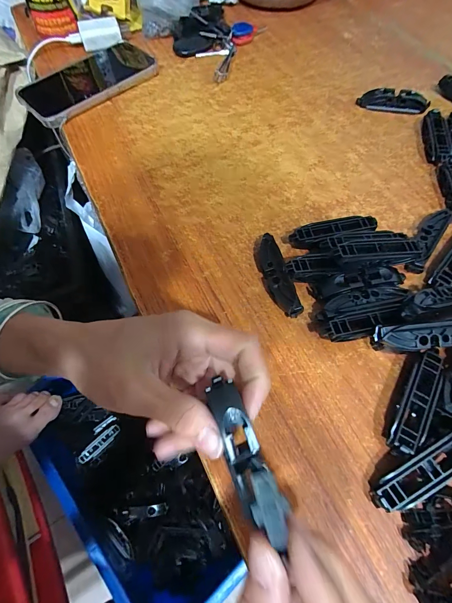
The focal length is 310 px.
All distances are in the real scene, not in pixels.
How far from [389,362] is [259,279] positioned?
0.122m

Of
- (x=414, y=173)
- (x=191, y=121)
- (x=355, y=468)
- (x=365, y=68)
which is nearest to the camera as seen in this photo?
(x=355, y=468)

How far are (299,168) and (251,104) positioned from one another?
12.1 cm

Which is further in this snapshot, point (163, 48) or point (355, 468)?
point (163, 48)

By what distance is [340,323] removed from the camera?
23.4 centimetres

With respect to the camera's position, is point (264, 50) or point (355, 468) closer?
point (355, 468)

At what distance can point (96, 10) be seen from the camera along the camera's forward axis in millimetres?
445

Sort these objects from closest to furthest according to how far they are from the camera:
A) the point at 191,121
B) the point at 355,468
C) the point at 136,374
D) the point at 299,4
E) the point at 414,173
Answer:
the point at 136,374 → the point at 355,468 → the point at 414,173 → the point at 191,121 → the point at 299,4

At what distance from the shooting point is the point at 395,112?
1.223ft

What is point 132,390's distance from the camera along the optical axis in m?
0.151

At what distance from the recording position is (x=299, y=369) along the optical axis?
0.240 metres

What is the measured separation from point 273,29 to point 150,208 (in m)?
0.373

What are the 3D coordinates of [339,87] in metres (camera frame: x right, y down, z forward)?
(0.144, -0.271, 0.396)

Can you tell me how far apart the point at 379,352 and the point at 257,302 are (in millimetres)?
104

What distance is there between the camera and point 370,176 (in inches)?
12.99

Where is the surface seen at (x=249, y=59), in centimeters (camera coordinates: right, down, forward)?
(3.3, -33.2, 42.8)

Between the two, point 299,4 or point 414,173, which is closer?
point 414,173

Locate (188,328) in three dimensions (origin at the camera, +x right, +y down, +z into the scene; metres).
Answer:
(-0.019, 0.014, 0.161)

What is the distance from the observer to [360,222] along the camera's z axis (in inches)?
10.94

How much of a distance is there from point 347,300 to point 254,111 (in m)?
0.273

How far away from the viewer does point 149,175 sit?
1.087 feet

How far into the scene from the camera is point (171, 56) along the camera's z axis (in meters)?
0.429

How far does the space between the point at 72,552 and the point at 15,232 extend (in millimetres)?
702
